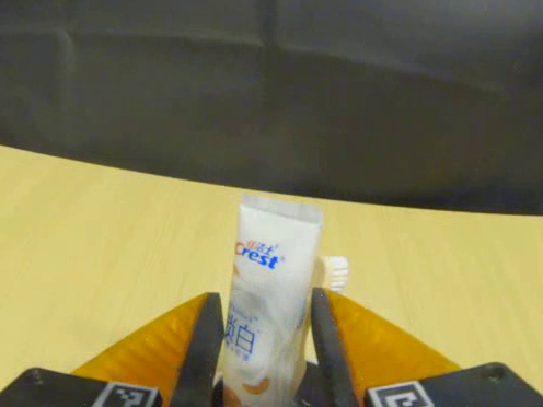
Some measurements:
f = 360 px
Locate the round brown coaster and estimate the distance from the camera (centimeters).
not found
For this image, determine the depth of the toothpaste.
about 12.2cm
